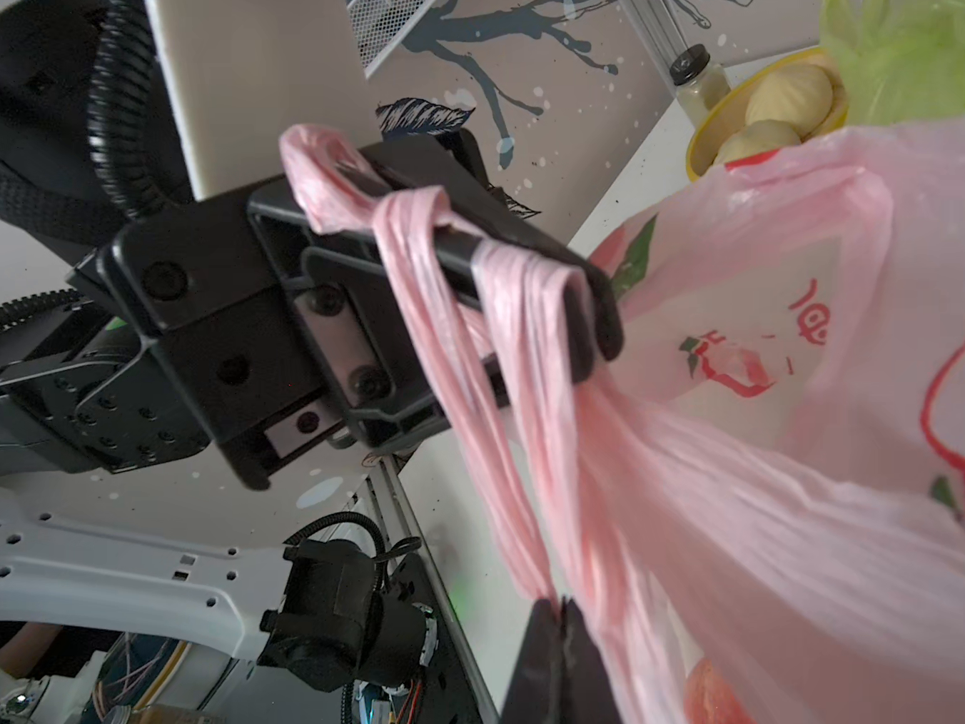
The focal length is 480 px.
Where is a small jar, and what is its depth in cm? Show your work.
Position in the image: (701, 81)
Endpoints: (680, 55), (714, 105)
Span in pixels = sqrt((714 - 680)^2 + (105 - 55)^2) = 60 px
Actual span ≈ 6.3 cm
Depth = focal length * actual span / span in pixels = 480 * 6.3 / 60 = 50.4 cm
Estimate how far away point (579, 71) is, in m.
0.720
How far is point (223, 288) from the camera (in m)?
0.107
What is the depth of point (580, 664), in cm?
7.8
